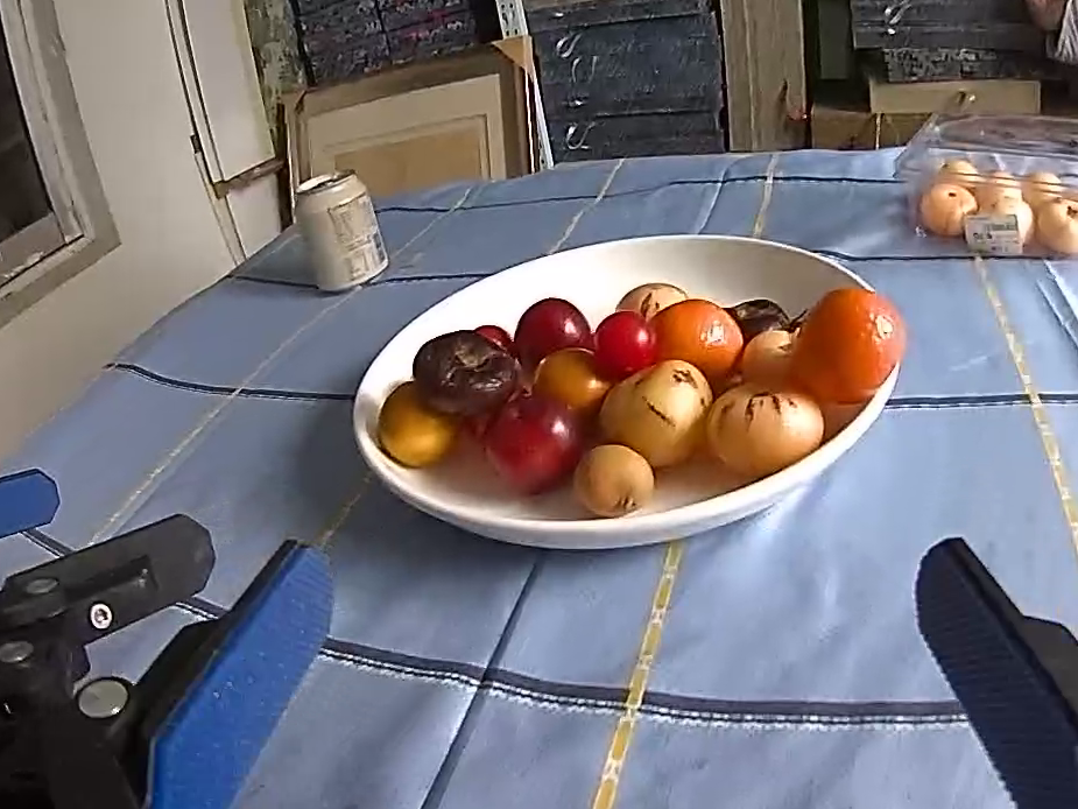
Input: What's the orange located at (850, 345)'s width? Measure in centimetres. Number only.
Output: 4.0
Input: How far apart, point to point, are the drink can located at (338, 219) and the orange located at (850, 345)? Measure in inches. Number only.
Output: 16.6
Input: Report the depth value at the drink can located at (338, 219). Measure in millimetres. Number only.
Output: 527
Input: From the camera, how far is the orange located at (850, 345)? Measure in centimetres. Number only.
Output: 25.6
